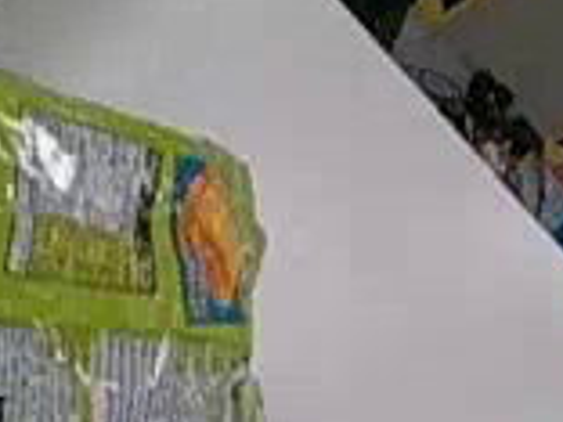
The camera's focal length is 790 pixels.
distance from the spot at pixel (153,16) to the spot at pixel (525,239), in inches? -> 15.1in
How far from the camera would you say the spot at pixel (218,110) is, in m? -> 0.448m
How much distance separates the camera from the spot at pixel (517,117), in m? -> 2.381m
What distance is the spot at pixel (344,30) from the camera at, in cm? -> 57.5cm
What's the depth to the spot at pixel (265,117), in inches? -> 18.7in
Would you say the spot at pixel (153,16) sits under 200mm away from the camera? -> no
